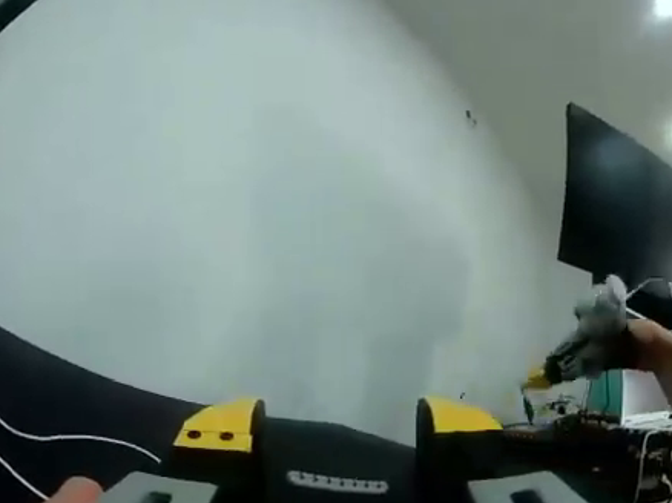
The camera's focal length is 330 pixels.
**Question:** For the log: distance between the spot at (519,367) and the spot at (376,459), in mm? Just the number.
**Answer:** 1708

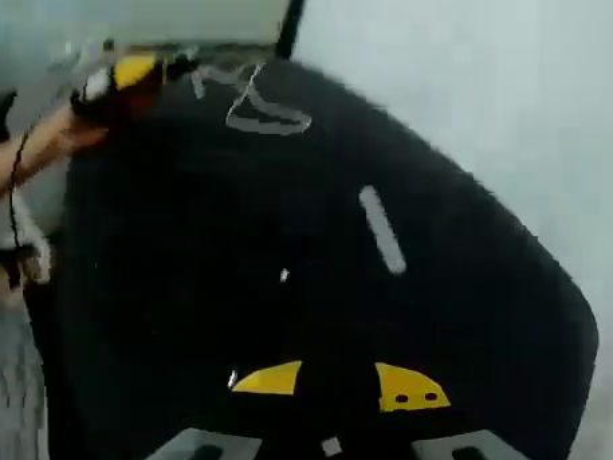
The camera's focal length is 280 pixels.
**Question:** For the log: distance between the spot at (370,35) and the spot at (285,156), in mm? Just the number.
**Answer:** 580

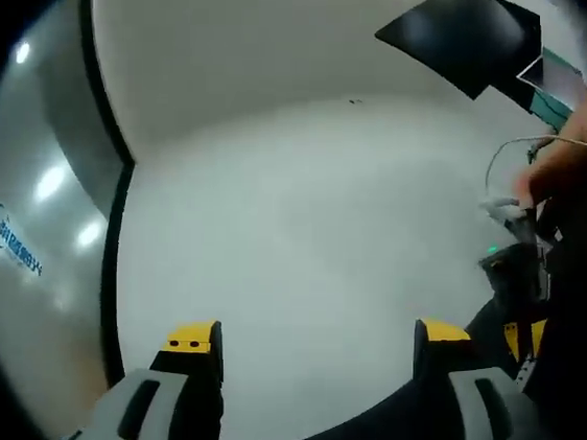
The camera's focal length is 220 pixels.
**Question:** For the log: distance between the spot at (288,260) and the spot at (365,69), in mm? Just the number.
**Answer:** 1646

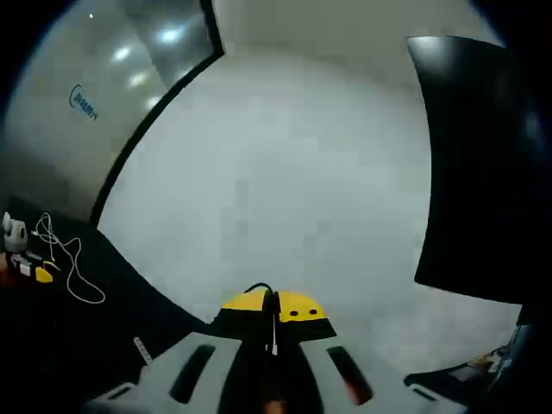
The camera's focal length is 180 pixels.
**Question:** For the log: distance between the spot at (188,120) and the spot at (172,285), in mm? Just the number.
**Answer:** 853

